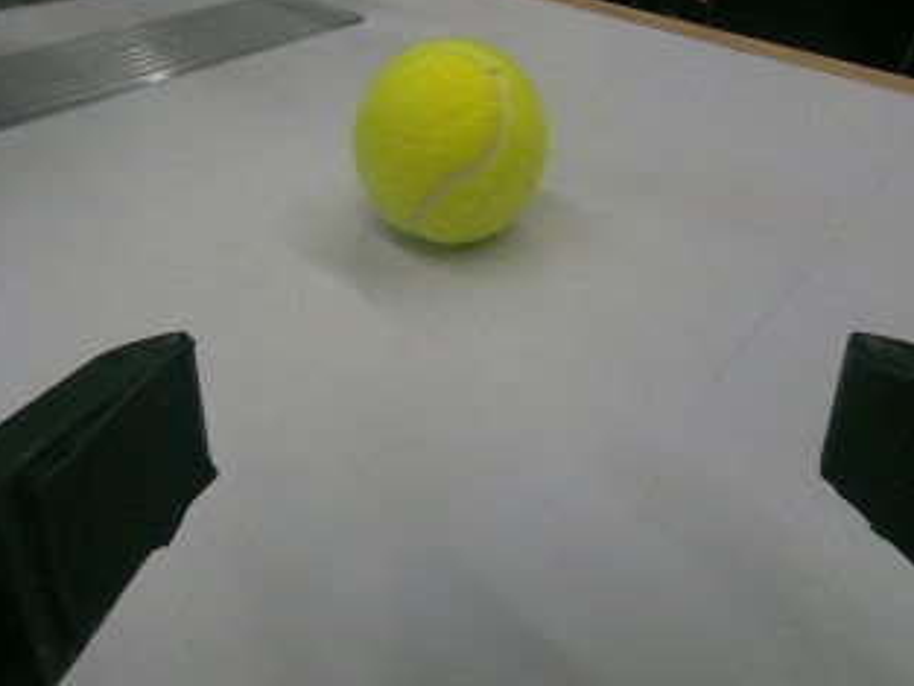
Which is it for the ribbed tray @ (21, 86) to reach the tennis ball: farther from the camera, or closer to it?
a) closer
b) farther
=> a
With the ribbed tray @ (21, 86) as the reference, is the tennis ball to its left or right in the image?
a) left
b) right
=> b
In this gripper camera view, is the tennis ball narrow enough to fit between fingers that open to 4 centimeters?
a) No
b) Yes
=> a
